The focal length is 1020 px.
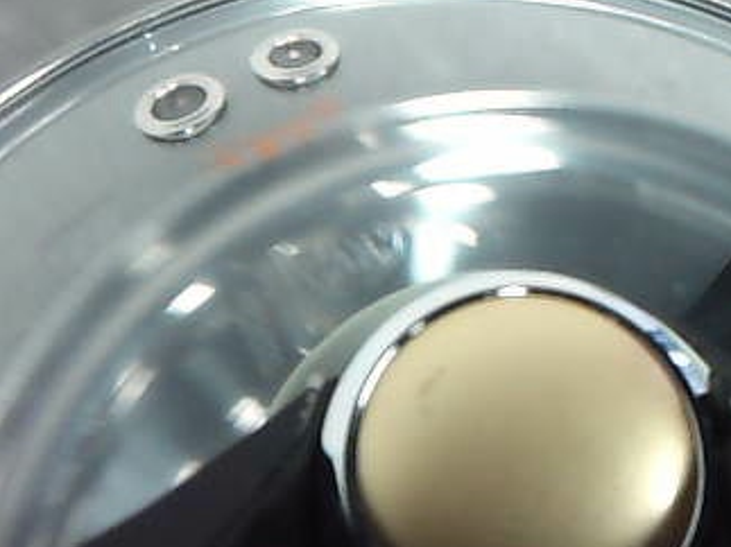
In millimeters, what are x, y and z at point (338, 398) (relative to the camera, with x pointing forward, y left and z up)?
(116, 3, -14)

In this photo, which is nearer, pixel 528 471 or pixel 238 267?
pixel 528 471

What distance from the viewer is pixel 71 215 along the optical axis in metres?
0.19

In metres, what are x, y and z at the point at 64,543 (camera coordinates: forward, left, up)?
(0.169, 0.045, -0.041)

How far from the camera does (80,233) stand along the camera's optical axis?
7.29 inches

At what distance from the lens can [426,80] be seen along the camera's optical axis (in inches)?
7.52

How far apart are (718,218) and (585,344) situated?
0.254 feet

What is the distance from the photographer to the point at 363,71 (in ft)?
0.63

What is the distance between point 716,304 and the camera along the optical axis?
0.18 metres

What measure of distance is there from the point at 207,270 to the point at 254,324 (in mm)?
13

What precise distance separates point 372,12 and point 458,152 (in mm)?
34

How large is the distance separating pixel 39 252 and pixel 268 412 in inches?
1.87

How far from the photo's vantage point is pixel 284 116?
0.19m

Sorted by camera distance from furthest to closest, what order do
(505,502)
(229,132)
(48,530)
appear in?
(229,132), (48,530), (505,502)

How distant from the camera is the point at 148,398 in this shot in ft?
0.58

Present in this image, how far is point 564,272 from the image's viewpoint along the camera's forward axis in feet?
0.60

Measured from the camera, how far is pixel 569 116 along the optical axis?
0.18m

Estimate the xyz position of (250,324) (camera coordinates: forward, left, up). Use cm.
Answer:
(18.1, 1.9, -0.9)

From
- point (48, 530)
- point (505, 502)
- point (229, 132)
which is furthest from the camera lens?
point (229, 132)

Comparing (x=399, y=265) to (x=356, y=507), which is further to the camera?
(x=399, y=265)

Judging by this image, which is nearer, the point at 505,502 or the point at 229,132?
the point at 505,502

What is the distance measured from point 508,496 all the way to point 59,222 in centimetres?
10.8
